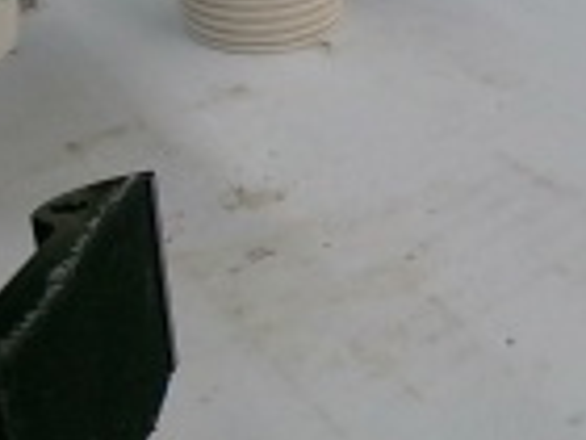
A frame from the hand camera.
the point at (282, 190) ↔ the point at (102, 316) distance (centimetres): 21.8
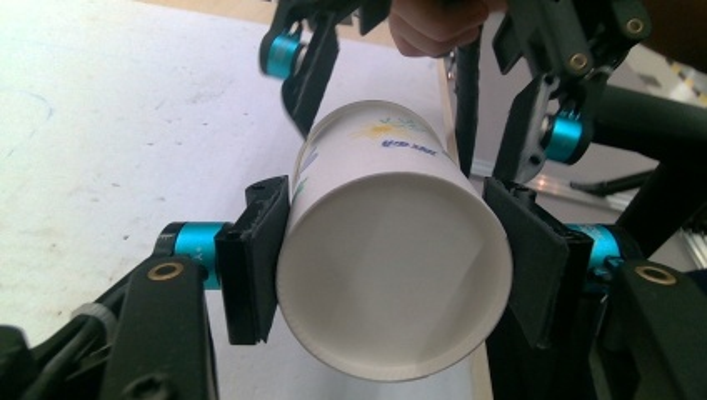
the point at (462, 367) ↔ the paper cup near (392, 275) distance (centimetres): 13.6
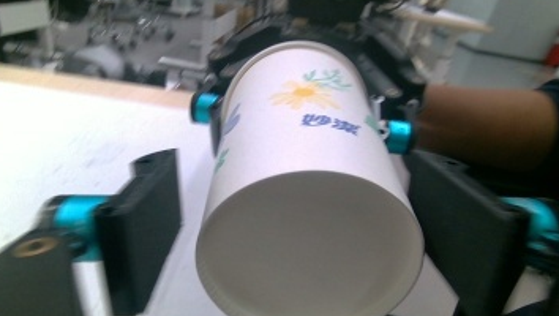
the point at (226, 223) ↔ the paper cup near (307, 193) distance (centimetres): 1.9
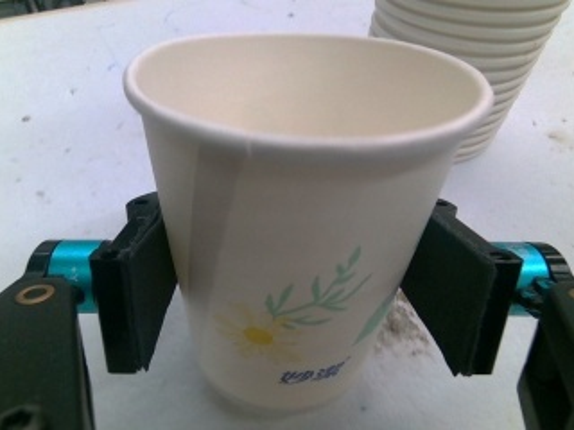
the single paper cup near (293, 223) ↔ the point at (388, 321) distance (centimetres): 9.1
